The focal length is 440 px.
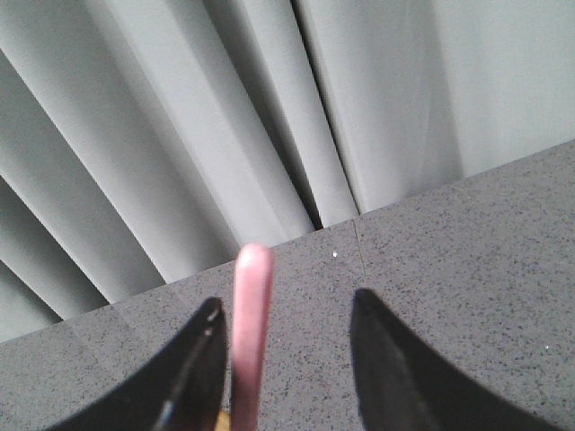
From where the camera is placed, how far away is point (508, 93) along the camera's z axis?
0.43 metres

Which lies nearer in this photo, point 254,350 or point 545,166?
point 254,350

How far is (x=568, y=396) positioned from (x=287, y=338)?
0.644ft

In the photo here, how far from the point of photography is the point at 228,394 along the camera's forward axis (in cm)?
24.8

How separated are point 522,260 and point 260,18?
282 millimetres

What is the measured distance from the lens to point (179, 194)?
498 mm

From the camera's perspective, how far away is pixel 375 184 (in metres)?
0.45

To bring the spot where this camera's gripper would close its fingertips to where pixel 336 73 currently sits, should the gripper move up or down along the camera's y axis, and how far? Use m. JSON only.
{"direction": "up", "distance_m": 0.149}

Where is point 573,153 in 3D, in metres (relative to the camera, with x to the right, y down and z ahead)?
(0.267, -0.048, 0.413)

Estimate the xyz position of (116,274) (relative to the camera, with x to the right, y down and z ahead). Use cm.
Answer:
(-20.3, 8.3, 53.6)

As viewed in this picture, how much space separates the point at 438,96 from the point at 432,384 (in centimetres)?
41.7

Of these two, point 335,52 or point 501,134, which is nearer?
point 335,52

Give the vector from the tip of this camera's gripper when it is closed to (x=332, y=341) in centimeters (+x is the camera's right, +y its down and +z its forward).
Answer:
(3.5, 7.4, 22.8)

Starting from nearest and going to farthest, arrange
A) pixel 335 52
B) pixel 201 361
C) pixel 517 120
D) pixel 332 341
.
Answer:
pixel 201 361, pixel 332 341, pixel 335 52, pixel 517 120

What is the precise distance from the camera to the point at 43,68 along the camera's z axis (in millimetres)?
394

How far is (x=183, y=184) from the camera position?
500 mm

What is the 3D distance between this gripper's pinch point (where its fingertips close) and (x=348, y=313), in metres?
0.26

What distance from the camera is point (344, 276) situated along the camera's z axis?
401 millimetres

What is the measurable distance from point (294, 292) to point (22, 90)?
32.7cm

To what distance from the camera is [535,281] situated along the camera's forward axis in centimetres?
31.5

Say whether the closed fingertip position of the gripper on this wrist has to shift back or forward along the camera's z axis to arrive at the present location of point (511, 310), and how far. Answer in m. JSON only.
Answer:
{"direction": "forward", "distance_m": 0.187}

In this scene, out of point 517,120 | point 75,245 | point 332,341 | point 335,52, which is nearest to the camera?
point 332,341

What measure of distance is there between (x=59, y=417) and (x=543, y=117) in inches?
20.89

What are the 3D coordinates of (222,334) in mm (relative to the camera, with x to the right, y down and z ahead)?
(-15, 31, 105)

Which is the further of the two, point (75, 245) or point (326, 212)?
point (75, 245)

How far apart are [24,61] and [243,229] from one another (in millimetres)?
261

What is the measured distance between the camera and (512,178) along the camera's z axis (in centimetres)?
41.8
